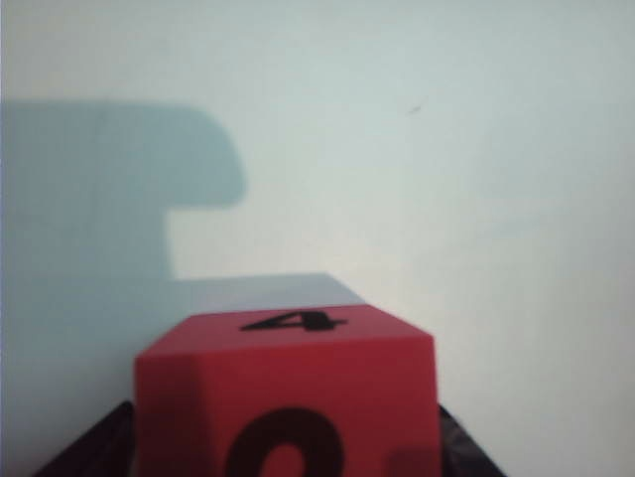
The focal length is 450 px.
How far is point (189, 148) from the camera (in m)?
0.124
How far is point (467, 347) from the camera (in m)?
0.132
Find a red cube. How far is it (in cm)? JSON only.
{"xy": [324, 392], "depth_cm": 7.6}
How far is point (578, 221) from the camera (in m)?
0.138
